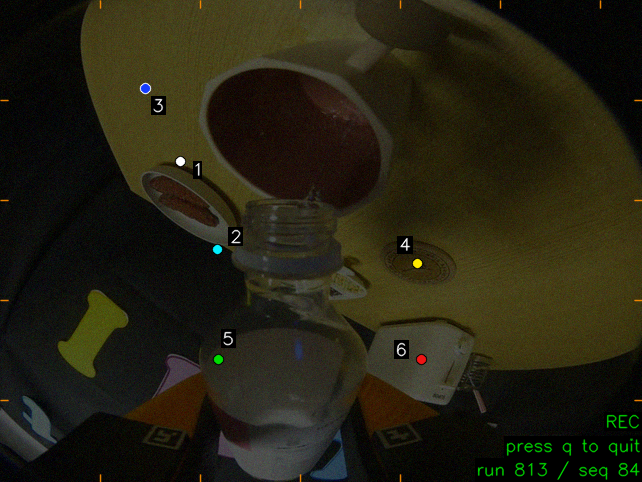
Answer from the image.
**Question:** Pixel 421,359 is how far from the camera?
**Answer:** Roughly 13.6 inches from the viewpoint.

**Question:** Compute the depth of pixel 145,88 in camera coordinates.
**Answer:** It's roughly 7.5 inches from the lens.

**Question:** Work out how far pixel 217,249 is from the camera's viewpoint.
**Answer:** It's about 26.4 inches away.

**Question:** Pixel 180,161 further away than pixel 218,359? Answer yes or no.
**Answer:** Yes

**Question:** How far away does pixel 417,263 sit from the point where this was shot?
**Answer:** It's about 11.8 inches away.

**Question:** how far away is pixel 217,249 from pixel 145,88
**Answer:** approx 21.4 inches

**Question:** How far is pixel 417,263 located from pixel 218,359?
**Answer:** They're about 10.8 inches apart.

